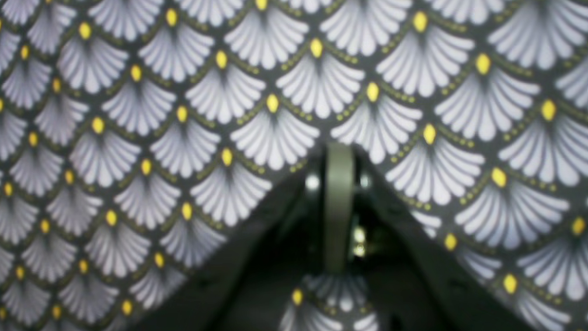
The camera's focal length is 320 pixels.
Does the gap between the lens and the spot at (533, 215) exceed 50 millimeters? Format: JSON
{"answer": true}

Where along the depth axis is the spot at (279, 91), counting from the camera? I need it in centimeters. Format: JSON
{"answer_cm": 12.0}

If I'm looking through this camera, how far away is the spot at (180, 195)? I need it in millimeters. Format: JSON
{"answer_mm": 135}

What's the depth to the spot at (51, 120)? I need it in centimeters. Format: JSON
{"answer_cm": 15.4}

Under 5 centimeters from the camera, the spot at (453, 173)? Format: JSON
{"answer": false}

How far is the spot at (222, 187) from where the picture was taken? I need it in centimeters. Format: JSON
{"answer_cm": 12.9}

